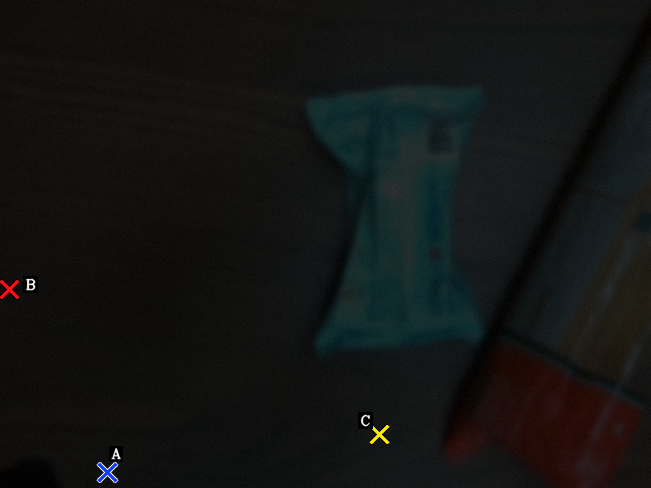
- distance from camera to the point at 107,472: 33.1cm
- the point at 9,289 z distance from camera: 33.2cm
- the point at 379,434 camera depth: 33.2cm
